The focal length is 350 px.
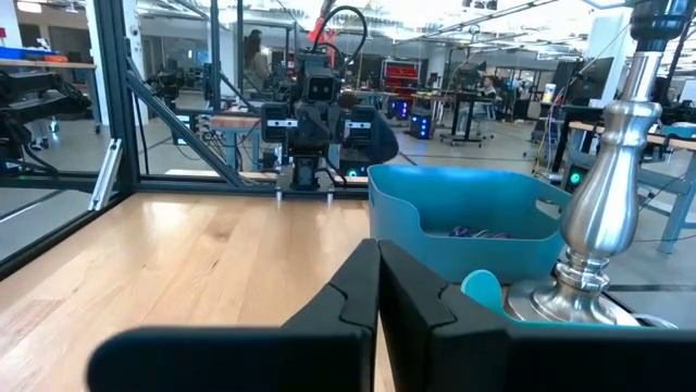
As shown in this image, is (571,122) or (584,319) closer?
(584,319)

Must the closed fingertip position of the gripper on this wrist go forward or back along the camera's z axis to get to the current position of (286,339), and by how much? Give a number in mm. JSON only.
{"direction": "back", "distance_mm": 74}

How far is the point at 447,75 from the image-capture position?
477.9cm

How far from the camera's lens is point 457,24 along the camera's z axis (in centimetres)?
447.0

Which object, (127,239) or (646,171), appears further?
(646,171)

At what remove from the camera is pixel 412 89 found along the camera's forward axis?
4829 millimetres

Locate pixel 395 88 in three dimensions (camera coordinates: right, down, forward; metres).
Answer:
(0.655, -1.440, 4.801)

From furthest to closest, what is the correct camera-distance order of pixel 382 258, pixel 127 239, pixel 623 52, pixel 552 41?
pixel 552 41 > pixel 623 52 > pixel 127 239 > pixel 382 258

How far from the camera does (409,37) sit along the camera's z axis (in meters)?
4.542

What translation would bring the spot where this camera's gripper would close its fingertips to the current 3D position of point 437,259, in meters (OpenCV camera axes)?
(0.103, 0.062, 0.333)

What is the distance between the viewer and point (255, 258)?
0.497m

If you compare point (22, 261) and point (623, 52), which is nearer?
point (22, 261)

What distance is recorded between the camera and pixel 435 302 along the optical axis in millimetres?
68

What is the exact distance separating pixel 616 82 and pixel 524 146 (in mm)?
1304

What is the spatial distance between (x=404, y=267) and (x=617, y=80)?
4.679 metres

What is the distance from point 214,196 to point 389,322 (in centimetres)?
69.8

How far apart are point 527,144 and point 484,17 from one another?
1739 mm

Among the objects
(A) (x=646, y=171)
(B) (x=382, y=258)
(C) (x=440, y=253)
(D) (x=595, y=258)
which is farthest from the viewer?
(A) (x=646, y=171)

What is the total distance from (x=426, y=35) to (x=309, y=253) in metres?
4.743

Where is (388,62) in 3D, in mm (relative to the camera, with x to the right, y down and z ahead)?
(552, -1748, 4672)

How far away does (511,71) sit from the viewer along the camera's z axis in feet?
15.420

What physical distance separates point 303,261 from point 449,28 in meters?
4.767

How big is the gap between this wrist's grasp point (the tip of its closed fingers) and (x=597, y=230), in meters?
0.308

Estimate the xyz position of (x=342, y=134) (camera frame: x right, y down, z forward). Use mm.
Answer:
(-8, -96, 566)

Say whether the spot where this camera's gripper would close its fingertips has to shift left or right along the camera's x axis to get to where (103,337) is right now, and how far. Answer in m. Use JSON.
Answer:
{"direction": "left", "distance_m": 0.242}

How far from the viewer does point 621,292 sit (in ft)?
6.891

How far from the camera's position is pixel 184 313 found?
1.227ft
